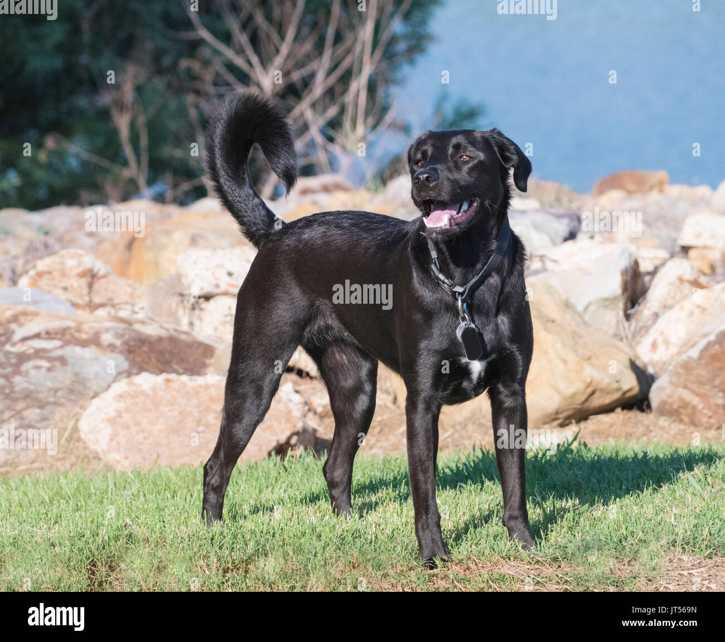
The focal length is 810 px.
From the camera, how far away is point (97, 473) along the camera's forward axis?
19.0ft

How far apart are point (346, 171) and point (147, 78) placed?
9.75 metres

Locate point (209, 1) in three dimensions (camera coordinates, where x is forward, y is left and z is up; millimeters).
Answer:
(23531, 4455, 9325)

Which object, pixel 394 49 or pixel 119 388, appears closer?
pixel 119 388

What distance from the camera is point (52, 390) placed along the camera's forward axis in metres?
6.48

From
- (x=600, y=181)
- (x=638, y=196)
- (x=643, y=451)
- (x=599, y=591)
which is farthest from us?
(x=600, y=181)

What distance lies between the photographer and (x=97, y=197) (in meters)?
21.5

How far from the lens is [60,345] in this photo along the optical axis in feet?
22.1

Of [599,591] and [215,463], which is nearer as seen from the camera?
[599,591]

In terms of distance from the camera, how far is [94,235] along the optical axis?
546 inches

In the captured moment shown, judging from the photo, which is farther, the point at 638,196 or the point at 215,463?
the point at 638,196

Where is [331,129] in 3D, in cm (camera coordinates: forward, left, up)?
(2478, 95, 589)

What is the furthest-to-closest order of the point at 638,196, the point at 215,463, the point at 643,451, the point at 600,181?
the point at 600,181, the point at 638,196, the point at 643,451, the point at 215,463

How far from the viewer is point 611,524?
413 centimetres

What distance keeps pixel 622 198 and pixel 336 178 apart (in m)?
6.11

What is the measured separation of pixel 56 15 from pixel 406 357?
19.5 meters

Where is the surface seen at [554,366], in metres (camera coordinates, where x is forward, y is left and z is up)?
(7.18, -1.71, -0.41)

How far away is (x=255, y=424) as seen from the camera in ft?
15.0

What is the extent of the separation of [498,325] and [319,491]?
194 centimetres

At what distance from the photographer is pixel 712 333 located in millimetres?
7324

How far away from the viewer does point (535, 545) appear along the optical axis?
3.87m

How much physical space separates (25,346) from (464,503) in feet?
13.3

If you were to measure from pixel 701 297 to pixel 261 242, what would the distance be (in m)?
5.67
